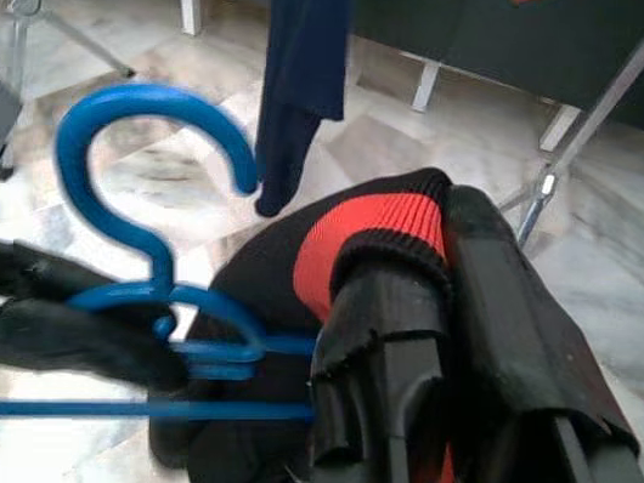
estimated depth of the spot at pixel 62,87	1291 mm
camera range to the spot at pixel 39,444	820 mm
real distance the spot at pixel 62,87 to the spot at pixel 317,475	1459 mm
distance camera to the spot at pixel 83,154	102 mm
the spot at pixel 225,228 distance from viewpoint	1090 mm
